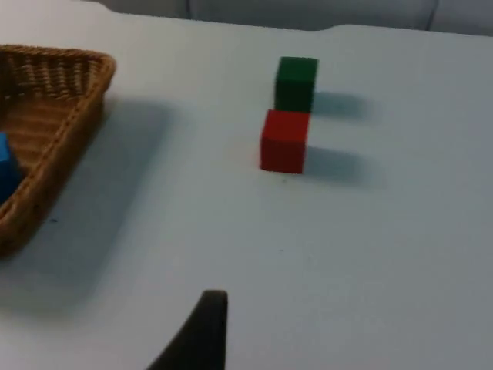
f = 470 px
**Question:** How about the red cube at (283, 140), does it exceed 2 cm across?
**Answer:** yes

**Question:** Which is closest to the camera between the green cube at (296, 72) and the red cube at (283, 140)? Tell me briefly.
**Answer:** Going with the red cube.

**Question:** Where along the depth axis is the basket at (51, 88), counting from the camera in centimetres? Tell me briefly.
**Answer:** 62.5 cm or so.

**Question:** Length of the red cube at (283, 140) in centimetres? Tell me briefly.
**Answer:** 6.7 cm end to end.

